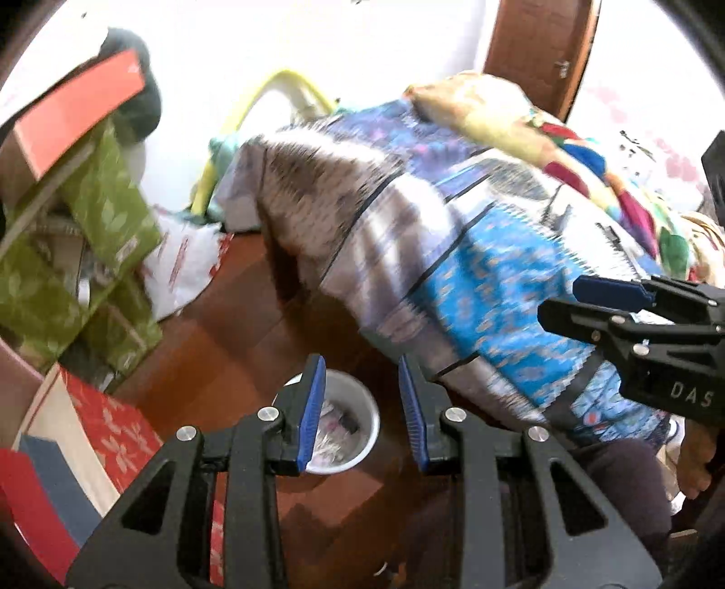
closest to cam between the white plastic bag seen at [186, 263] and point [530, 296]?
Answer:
Point [530, 296]
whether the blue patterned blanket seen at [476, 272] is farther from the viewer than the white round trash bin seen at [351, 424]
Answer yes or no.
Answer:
No
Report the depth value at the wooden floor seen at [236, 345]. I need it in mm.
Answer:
679 mm
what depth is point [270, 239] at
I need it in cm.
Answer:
55.6 cm
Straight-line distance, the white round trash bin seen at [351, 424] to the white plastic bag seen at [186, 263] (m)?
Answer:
0.615 m
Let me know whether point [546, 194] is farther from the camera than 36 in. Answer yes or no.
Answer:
No
